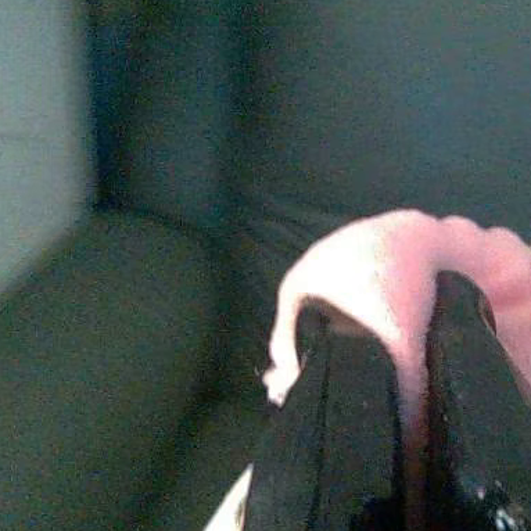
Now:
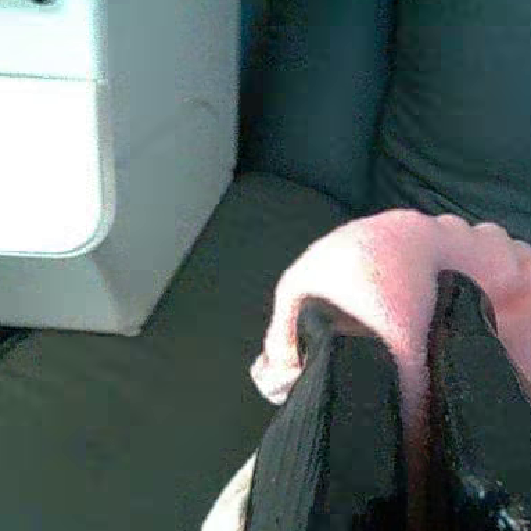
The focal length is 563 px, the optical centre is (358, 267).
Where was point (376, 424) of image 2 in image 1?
on the gripper
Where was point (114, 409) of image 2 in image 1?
out of view
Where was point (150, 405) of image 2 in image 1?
out of view
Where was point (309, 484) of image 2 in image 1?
on the gripper
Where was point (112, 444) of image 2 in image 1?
out of view
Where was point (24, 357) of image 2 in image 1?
out of view
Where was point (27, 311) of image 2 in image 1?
out of view
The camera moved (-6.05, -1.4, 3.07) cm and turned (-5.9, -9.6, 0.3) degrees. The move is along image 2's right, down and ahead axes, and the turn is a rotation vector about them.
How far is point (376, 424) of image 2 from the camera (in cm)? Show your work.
In image 1: it moves with the camera, so can't triangulate
Depth by eye ≈ 6.3 cm
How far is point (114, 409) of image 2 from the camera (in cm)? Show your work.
In image 1: out of view, so can't triangulate
Depth by eye ≈ 34.2 cm
